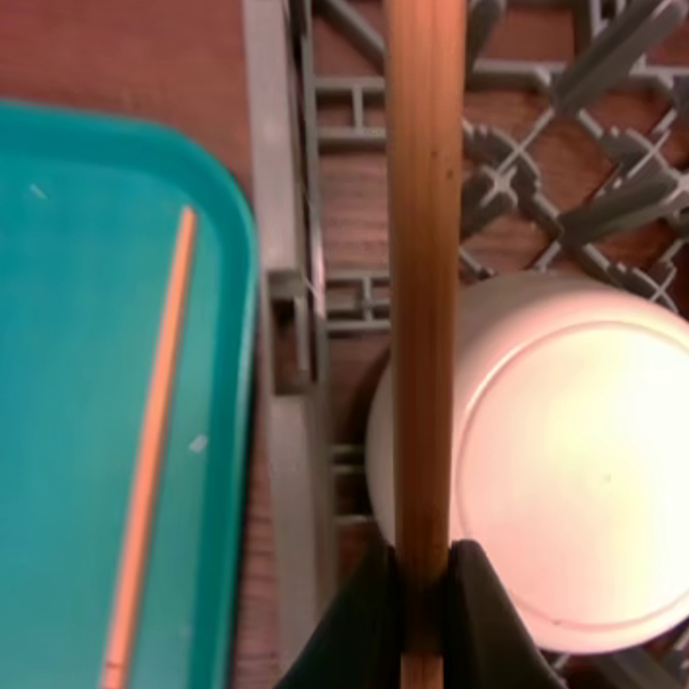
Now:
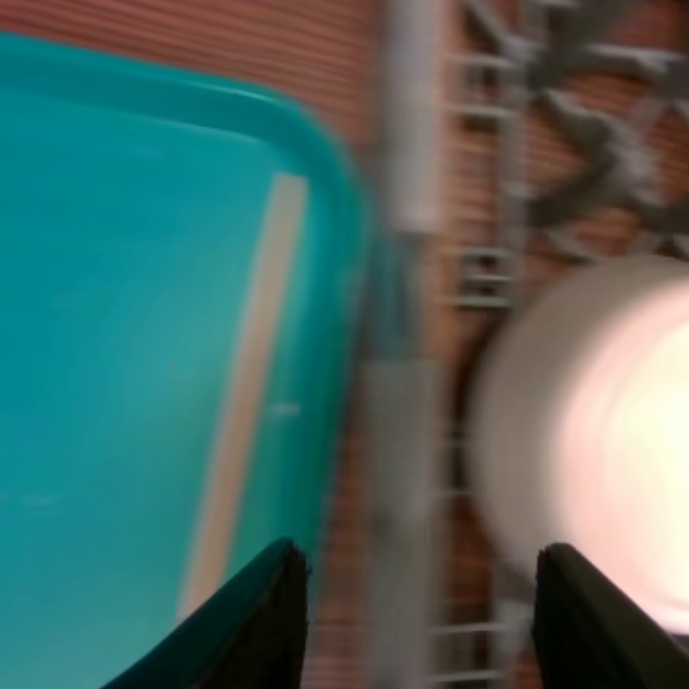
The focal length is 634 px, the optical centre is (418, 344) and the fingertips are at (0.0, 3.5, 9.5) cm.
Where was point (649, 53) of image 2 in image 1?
[547, 66]
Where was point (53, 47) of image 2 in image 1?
out of view
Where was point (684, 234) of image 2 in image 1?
[591, 243]
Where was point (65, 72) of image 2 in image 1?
out of view
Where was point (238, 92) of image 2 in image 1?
[123, 132]
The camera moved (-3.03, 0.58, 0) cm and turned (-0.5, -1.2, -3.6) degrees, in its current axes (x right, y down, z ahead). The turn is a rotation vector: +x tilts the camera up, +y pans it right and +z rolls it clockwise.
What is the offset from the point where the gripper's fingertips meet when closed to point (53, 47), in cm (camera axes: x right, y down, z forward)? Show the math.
Same point in image 1: out of view, so can't triangulate
Depth by eye ~ 21.5 cm
Right of the camera ~ -12.5 cm
Down from the camera ~ -10.2 cm
Offset = (right, down, depth) - fingertips = (-12.5, -10.2, 21.5) - (0.0, 3.5, 9.5) = (-12.5, -13.7, 12.0) cm
Between the fingers? no
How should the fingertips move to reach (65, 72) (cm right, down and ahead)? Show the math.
Same point in image 1: out of view, so can't triangulate
Depth by eye ~ 21.9 cm
Right of the camera ~ -12.4 cm
Down from the camera ~ -9.5 cm
Offset = (right, down, depth) - fingertips = (-12.4, -9.5, 21.9) - (0.0, 3.5, 9.5) = (-12.4, -13.0, 12.4) cm
Between the fingers? no
